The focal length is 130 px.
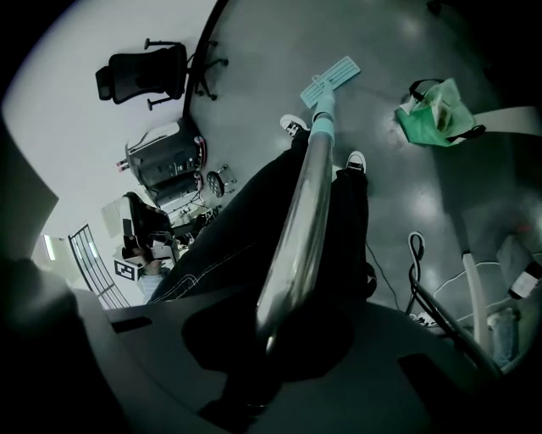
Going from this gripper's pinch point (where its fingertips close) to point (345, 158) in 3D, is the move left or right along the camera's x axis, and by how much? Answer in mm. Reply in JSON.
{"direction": "right", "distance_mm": 427}

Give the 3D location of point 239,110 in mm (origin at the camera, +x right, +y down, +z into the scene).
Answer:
(-278, -944, 913)

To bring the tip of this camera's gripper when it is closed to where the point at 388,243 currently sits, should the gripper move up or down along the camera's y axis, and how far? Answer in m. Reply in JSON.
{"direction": "down", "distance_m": 0.114}

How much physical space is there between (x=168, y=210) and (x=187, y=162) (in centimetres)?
126.3

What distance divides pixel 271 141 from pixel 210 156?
1179 mm

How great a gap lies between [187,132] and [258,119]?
1.304 metres

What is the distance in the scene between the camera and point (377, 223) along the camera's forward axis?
656 millimetres

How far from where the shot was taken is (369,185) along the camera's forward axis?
0.597 metres

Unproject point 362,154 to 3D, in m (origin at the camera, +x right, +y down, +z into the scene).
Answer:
(0.482, -0.332, 0.544)

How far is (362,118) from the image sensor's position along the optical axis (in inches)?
17.83

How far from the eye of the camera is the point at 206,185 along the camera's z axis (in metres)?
2.268

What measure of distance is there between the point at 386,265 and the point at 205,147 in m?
2.387

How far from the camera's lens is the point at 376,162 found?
0.516 metres

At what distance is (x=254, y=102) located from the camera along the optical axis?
787 mm

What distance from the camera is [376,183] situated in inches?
22.24

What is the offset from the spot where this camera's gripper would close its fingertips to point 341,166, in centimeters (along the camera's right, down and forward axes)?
(41.7, -35.1, 54.9)

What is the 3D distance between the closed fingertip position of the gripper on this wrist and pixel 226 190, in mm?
1676

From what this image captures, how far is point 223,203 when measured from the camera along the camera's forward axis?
210.2cm

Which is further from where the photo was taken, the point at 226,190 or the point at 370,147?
the point at 226,190

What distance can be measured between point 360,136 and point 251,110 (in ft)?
2.697

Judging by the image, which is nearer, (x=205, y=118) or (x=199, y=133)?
(x=205, y=118)

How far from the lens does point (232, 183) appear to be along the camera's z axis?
60.12 inches

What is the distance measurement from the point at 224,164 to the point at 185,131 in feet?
2.753

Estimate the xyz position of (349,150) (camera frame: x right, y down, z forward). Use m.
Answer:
(0.425, -0.366, 0.582)

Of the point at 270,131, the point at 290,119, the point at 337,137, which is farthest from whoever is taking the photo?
the point at 270,131

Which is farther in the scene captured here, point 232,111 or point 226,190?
point 226,190

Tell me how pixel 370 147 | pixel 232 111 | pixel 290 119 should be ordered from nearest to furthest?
pixel 370 147
pixel 290 119
pixel 232 111
